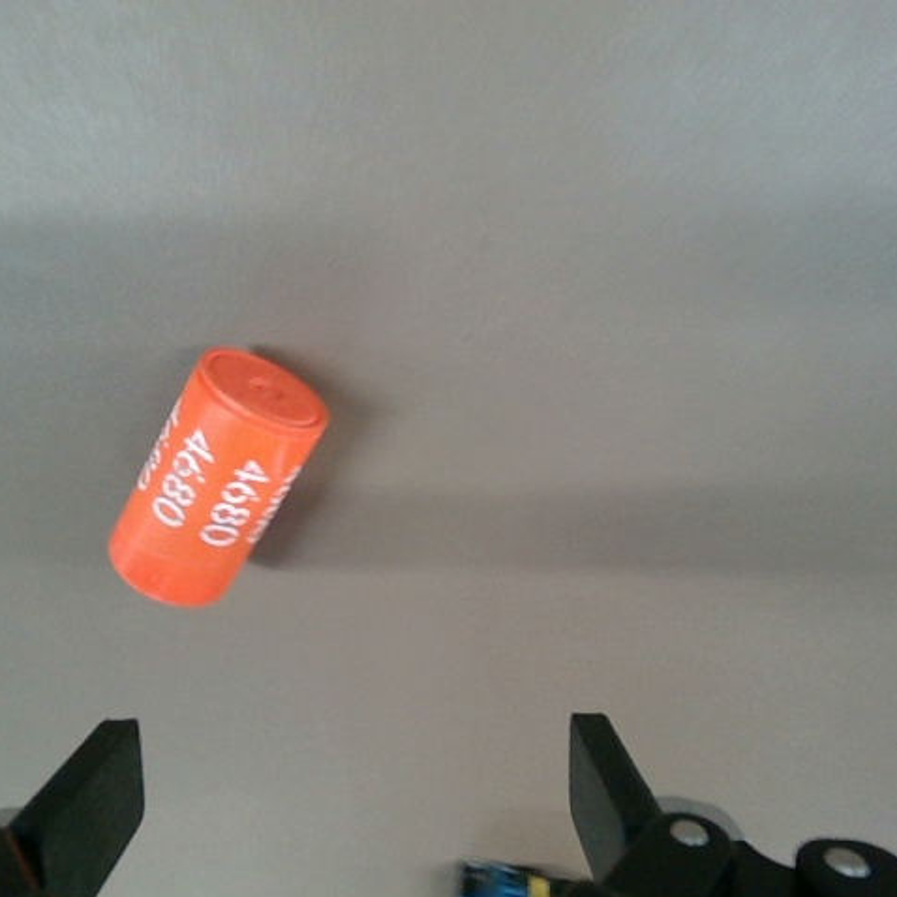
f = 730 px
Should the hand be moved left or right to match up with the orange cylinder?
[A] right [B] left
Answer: B
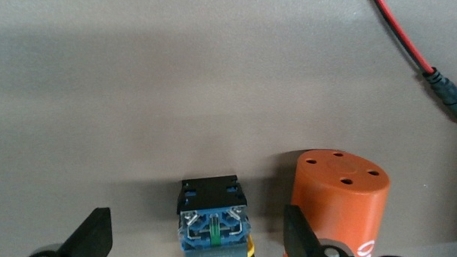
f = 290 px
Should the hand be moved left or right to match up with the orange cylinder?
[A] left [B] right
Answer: B
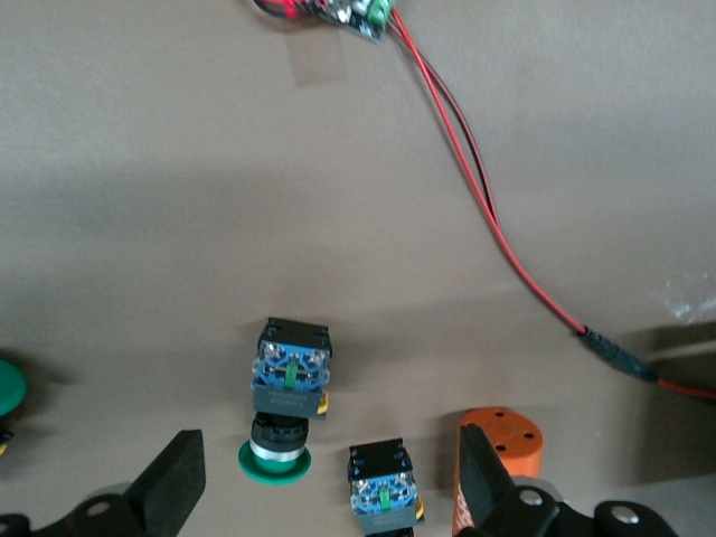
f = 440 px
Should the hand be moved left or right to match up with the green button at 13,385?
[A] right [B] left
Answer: B
